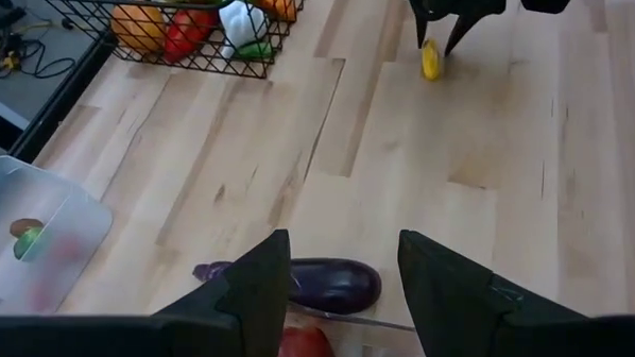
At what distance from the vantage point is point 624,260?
25.8 centimetres

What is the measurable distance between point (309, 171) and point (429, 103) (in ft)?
0.472

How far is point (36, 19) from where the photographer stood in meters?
2.365

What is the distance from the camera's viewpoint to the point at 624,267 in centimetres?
25.6

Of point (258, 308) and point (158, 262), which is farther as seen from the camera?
point (158, 262)

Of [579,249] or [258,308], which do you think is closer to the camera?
[258,308]

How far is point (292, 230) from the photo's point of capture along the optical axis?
1.053ft

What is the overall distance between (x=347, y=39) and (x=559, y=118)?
9.63 inches

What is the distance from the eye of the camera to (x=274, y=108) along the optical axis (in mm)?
396

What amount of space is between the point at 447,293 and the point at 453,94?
0.327 metres

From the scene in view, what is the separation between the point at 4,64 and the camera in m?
2.151

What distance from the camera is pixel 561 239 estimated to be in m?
0.273

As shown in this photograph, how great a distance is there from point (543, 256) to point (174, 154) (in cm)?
37.4

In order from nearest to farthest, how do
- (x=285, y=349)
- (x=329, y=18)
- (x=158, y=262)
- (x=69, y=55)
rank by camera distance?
(x=285, y=349)
(x=158, y=262)
(x=329, y=18)
(x=69, y=55)

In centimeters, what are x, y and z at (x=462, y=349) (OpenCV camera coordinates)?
(2.9, 3.4, 6.9)

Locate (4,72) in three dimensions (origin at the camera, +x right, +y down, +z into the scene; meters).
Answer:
(-1.962, -0.663, 2.126)

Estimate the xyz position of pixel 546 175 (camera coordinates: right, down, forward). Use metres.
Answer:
(0.200, -0.002, 0.300)

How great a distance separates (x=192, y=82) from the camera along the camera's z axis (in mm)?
444

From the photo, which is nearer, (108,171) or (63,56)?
(108,171)

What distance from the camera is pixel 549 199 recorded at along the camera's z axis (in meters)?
0.290

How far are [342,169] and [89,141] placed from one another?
32.7cm

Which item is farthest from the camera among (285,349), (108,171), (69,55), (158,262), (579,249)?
(69,55)

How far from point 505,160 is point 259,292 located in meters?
0.308
